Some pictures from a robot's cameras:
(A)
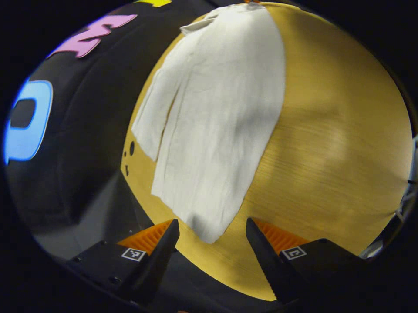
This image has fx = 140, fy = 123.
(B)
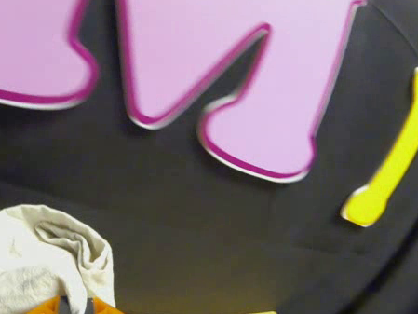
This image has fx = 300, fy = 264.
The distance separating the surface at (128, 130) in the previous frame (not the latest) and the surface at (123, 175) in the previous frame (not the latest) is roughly 217 mm.
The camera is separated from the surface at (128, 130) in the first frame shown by 484 mm.
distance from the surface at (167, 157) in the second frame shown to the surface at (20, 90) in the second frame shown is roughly 124 mm
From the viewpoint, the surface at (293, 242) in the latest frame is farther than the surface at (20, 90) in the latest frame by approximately 225 mm.
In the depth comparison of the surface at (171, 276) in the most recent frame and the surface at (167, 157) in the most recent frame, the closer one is the surface at (167, 157) in the most recent frame.
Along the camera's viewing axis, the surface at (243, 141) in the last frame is 257 mm out.
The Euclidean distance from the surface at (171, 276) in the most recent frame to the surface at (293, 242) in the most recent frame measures 172 mm.
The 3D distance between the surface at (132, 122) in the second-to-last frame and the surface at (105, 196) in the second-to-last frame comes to 357 mm.
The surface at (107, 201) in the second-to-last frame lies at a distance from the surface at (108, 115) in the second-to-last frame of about 376 mm.
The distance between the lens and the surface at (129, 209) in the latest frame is 242 mm.
